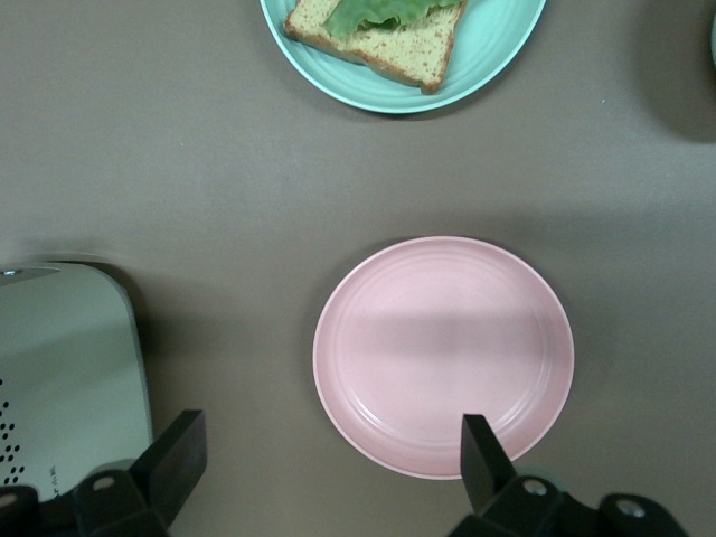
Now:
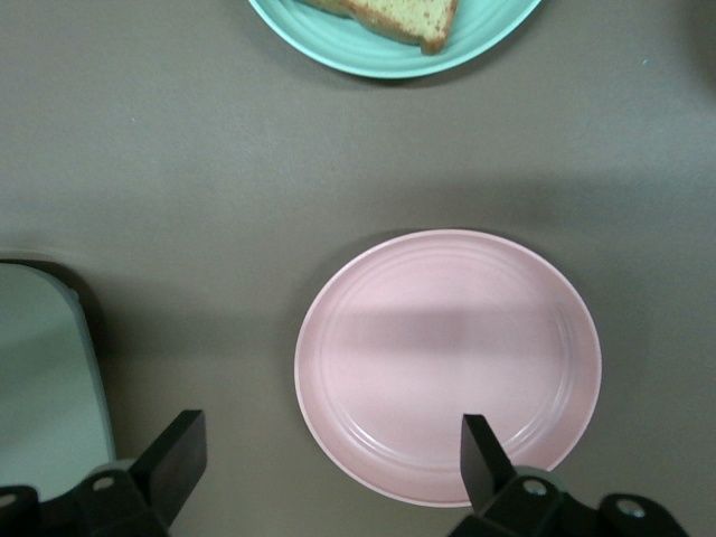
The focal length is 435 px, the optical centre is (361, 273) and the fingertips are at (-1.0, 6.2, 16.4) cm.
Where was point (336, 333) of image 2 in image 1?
[348, 328]
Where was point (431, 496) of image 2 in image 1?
[429, 470]
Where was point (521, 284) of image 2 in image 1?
[507, 285]
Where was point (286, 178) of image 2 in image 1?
[308, 194]
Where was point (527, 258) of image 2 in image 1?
[512, 263]
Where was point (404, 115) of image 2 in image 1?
[407, 143]
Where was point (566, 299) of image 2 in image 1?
[545, 298]
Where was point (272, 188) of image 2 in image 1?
[296, 202]
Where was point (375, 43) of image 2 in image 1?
[383, 84]
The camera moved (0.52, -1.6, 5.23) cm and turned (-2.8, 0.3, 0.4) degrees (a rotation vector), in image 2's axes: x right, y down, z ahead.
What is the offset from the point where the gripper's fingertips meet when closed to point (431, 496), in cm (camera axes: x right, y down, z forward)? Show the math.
In image 1: (429, 470)
Lens distortion: small
Corrected for the turn = (429, 470) rotated by (2.8, -0.3, -0.4) degrees = (427, 444)
Parallax in y = 444 − 496 = -52 px
Pixels from centre = 444 − 273 = 171 px
Depth = (focal length × move down − pixels from centre × move ahead) / parallax = (435 × (-1.6) − 171 × 5.23) / (-52) = (-696 − 894.33) / (-52) = -1590.33 / (-52) = 30.6 cm
Right of the camera = (x − centre x) × depth / focal length = (431 − 361) × 30.6 / 435 = 4.9 cm
Down from the camera = (y − centre y) × depth / focal length = (496 − 273) × 30.6 / 435 = 15.7 cm
From the fingertips = (right, down, depth) − fingertips = (4.9, 15.7, 30.6) − (-1.0, 6.2, 16.4) = (5.9, 9.5, 14.2) cm
Between the fingers? no
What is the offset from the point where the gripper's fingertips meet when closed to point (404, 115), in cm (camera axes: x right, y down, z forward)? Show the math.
In image 1: (407, 143)
Lens distortion: small
Corrected for the turn = (407, 143) rotated by (2.8, -0.3, -0.4) degrees = (404, 119)
Parallax in y = 119 − 115 = 4 px, too small to triangulate
Depth by eye ≈ 27.2 cm
Right of the camera = (x − centre x) × depth / focal length = (404 − 361) × 27.2 / 435 = 2.7 cm
Down from the camera = (y − centre y) × depth / focal length = (115 − 273) × 27.2 / 435 = -9.9 cm
From the fingertips = (right, down, depth) − fingertips = (2.7, -9.9, 27.2) − (-1.0, 6.2, 16.4) = (3.7, -16.1, 10.8) cm
Between the fingers? no
